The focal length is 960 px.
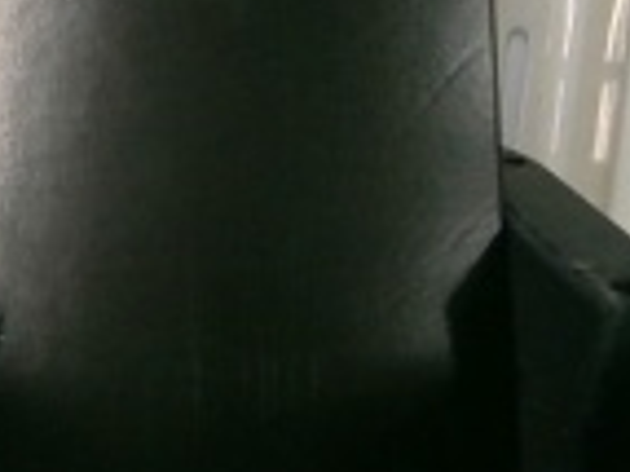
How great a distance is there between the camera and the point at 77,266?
3.20 inches

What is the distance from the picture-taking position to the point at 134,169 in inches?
3.24

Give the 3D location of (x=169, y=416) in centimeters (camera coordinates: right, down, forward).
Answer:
(-1.3, 1.5, 8.2)

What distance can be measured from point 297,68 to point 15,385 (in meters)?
0.037

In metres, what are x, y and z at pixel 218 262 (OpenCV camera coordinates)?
(-0.009, 0.002, 0.083)

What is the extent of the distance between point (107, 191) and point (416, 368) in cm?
3.0

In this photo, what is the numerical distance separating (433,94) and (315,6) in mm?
13

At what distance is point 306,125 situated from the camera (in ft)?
0.279

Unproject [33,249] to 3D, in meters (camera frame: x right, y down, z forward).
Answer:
(-0.024, 0.001, 0.081)

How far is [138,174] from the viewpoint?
0.270 feet

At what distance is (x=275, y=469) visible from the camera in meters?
0.084

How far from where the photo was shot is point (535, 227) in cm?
8.8

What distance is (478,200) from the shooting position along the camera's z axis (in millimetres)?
88

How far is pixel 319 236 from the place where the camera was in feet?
0.279

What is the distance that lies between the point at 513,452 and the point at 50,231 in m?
0.044

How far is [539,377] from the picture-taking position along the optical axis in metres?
0.085

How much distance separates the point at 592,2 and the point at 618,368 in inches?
5.21
